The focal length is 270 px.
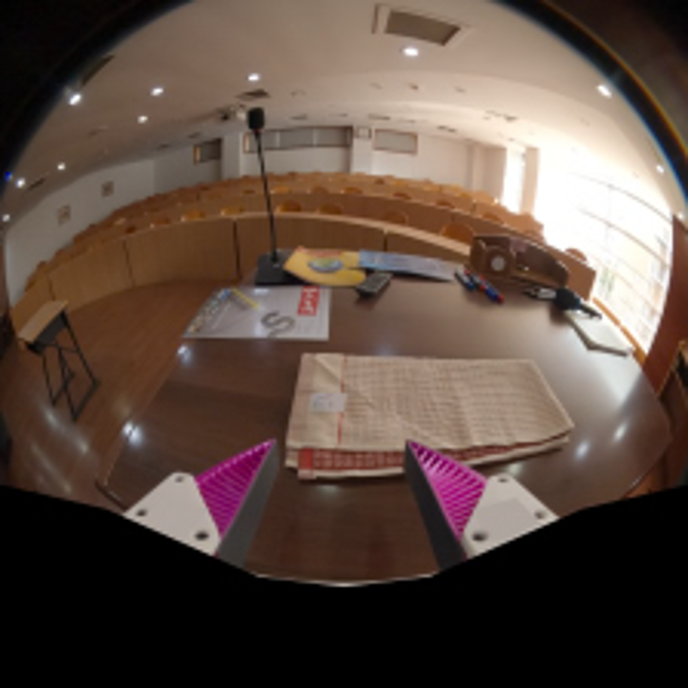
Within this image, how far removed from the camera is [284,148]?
558.9cm

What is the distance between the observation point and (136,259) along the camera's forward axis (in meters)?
2.642

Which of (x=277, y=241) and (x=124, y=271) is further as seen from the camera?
(x=124, y=271)

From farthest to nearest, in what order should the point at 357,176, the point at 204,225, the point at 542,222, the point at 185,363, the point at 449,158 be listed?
the point at 449,158 > the point at 357,176 > the point at 542,222 > the point at 204,225 > the point at 185,363

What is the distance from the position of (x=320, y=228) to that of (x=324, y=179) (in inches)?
126.09

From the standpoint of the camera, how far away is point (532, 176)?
3.733 m

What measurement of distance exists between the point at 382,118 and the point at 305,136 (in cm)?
225.8

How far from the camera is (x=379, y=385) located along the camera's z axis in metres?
0.350

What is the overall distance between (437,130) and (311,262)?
6660 millimetres

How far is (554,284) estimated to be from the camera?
0.744 meters

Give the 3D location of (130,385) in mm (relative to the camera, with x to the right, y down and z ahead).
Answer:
(-1544, 306, 1452)

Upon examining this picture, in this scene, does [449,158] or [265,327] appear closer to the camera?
[265,327]

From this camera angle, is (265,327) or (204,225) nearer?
(265,327)

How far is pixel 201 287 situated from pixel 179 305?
44.6 cm

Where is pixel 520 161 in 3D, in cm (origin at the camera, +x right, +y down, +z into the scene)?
(434.3, -448.1, 426.4)

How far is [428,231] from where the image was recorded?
2.902m

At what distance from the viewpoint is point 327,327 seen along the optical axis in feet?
1.571

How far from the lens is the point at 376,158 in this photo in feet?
18.691

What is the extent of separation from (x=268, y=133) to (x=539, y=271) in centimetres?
748.3

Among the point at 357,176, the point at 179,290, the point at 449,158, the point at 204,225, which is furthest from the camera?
the point at 449,158

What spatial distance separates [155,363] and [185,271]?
1.646m

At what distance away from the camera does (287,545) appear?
18.7cm

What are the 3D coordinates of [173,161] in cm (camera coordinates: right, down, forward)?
(-509.8, -542.1, 525.3)
